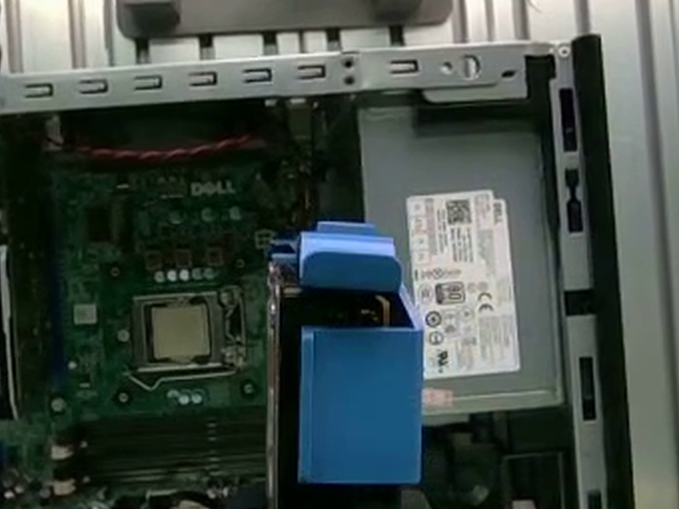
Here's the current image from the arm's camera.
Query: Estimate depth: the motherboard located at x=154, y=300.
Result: Roughly 0.462m from the viewpoint.
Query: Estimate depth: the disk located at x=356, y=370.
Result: Roughly 0.125m from the viewpoint.
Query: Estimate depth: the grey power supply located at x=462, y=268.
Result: Roughly 0.340m from the viewpoint.
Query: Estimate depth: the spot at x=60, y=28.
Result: Roughly 0.469m from the viewpoint.
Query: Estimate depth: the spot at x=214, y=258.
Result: Roughly 0.462m from the viewpoint.
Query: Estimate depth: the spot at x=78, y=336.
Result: Roughly 0.462m from the viewpoint.
